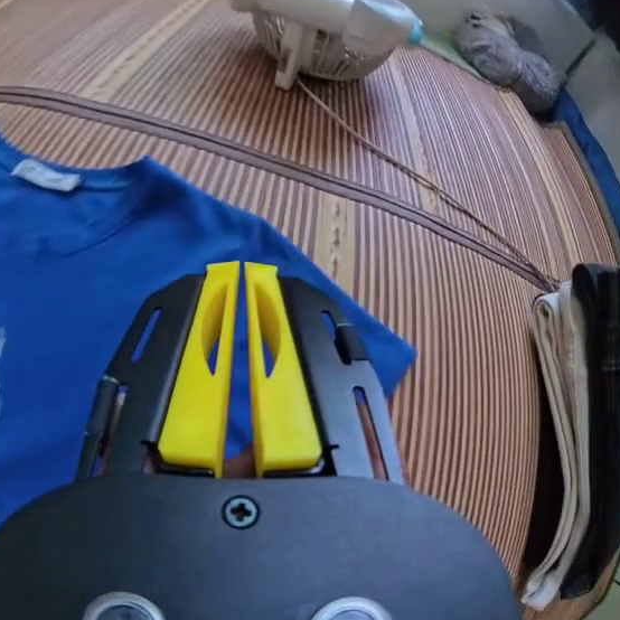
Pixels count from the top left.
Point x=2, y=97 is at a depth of 11 in.
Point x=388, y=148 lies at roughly 22 in from the camera.
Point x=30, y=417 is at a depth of 9 in.
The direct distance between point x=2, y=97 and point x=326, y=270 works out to 25 in.
